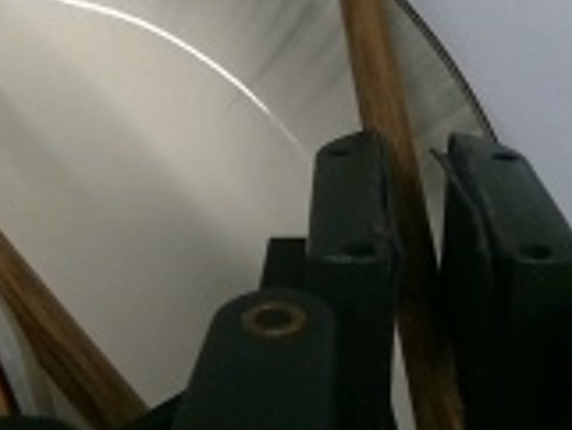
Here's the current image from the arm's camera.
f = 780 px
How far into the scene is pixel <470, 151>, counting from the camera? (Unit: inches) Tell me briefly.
Estimated at 3.8 in.
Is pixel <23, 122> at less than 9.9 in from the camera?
yep
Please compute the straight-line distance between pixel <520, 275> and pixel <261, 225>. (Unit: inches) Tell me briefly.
About 2.6 in, straight-line.
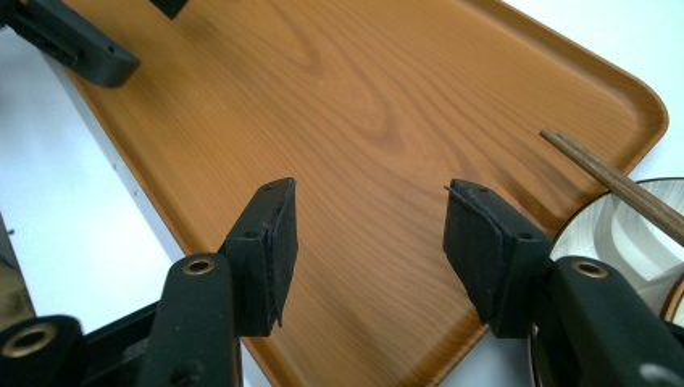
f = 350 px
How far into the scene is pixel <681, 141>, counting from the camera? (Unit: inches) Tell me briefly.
Estimated at 8.1 in.
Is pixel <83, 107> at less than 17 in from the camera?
yep
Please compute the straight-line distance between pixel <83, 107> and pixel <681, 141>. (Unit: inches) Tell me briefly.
About 14.0 in, straight-line.
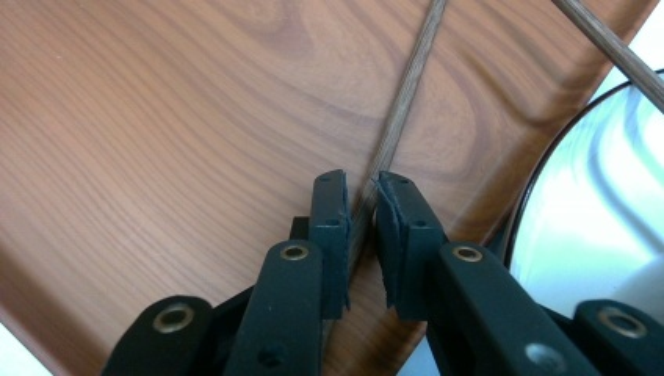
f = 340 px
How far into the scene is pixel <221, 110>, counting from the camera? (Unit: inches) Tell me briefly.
Estimated at 4.7 in.
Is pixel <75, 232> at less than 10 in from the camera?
yep
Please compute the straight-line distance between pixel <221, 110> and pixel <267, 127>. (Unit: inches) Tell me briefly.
About 0.7 in, straight-line.
